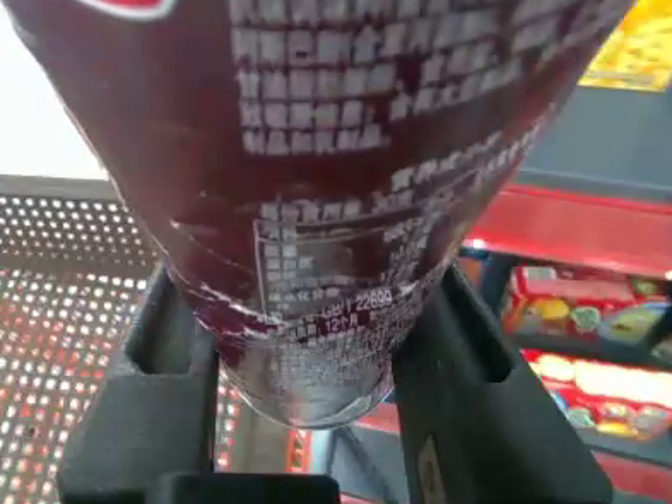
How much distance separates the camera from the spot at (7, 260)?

39.5cm

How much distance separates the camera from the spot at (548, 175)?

32.5cm

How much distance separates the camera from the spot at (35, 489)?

34.1cm

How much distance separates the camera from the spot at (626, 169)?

32.6cm

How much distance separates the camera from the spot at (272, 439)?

30.0cm

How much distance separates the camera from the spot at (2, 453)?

34.7cm

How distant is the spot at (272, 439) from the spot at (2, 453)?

19.6cm

